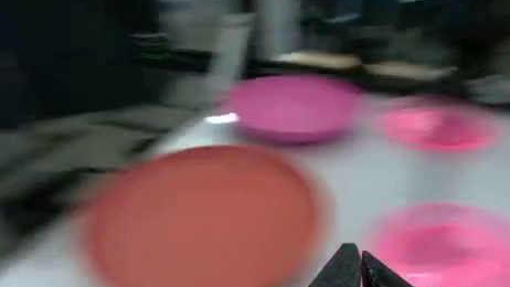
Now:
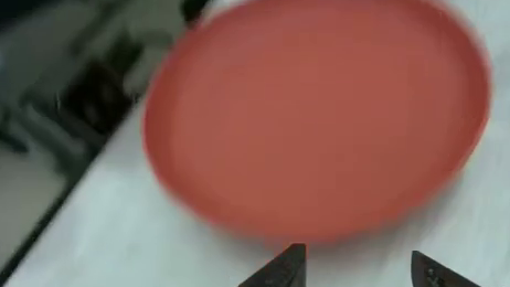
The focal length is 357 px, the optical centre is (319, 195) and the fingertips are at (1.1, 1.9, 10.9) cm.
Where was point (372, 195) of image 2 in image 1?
[247, 276]
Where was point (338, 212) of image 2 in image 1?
out of view
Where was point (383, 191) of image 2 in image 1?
[256, 273]
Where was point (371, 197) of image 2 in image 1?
[246, 276]
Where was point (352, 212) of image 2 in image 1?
[231, 286]
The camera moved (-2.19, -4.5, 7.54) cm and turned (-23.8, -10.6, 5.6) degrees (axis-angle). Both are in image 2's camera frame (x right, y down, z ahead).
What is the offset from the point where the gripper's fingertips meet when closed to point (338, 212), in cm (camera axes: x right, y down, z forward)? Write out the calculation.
Same point in image 1: out of view, so can't triangulate
Depth by eye ≈ 18.7 cm
Right of the camera = (x − centre x) × depth / focal length = (338 − 319) × 18.7 / 357 = 1.0 cm
Down from the camera = (y − centre y) × depth / focal length = (212 − 195) × 18.7 / 357 = 0.9 cm
Offset = (right, down, depth) − fingertips = (1.0, 0.9, 18.7) − (1.1, 1.9, 10.9) = (-0.1, -1.0, 7.8) cm
If I closed now, would that point be between the fingertips? no
